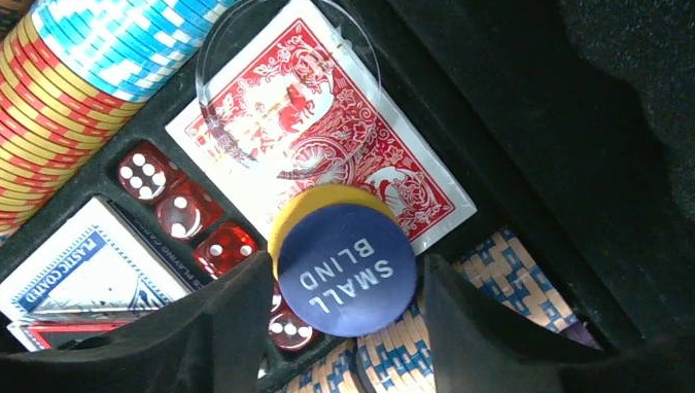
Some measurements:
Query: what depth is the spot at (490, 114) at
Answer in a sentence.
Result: It's roughly 11.8 centimeters from the lens.
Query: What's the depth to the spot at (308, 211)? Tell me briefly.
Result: Looks like 15.2 centimeters.
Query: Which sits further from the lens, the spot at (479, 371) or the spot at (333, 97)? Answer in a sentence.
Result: The spot at (333, 97) is the more distant one.
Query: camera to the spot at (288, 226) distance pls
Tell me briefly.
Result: About 15.5 centimeters from the camera.
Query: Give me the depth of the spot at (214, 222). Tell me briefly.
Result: About 16.4 centimeters.
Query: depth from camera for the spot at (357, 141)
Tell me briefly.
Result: Close to 14.7 centimeters.
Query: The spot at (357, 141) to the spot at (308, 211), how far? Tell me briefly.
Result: About 2.9 centimeters.
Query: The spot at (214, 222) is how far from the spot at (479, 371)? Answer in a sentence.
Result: My estimate is 11.5 centimeters.
